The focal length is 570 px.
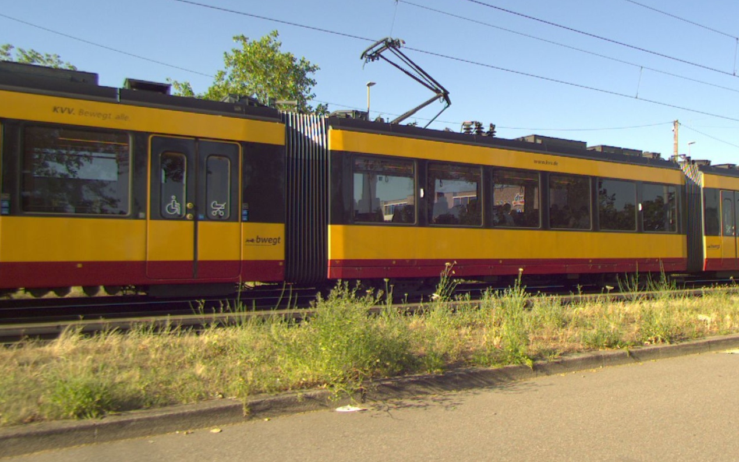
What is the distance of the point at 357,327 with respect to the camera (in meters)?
4.62

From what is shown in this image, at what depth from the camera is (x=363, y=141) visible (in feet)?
38.0

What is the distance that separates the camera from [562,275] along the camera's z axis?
14.6 m

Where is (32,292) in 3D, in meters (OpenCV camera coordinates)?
(-5.10, 0.89, 9.13)

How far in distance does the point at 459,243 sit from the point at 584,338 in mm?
5964

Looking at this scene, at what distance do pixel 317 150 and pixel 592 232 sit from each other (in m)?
7.63

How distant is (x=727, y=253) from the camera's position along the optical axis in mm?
17163

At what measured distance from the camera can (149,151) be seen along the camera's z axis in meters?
11.9

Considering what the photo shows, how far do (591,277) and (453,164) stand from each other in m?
7.40

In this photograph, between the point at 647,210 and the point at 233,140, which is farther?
the point at 647,210

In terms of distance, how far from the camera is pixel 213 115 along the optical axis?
10.3 meters

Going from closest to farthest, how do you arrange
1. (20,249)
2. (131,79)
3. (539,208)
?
(20,249) < (131,79) < (539,208)

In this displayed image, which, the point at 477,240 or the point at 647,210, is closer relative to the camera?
the point at 477,240

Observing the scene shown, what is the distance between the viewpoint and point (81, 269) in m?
9.30

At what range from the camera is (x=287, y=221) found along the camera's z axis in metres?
10.8

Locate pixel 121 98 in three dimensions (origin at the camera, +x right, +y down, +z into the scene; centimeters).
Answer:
(-403, -208, 970)

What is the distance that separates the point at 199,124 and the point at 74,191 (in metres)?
2.21

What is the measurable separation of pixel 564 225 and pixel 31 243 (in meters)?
11.1

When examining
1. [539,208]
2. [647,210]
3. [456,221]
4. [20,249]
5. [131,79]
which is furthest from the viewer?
[539,208]

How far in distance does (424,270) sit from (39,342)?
6.94 metres

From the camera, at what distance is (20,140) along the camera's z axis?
8.98 meters

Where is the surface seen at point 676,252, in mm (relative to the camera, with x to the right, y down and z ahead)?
(8961, 609, 16076)

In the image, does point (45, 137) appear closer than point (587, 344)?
No
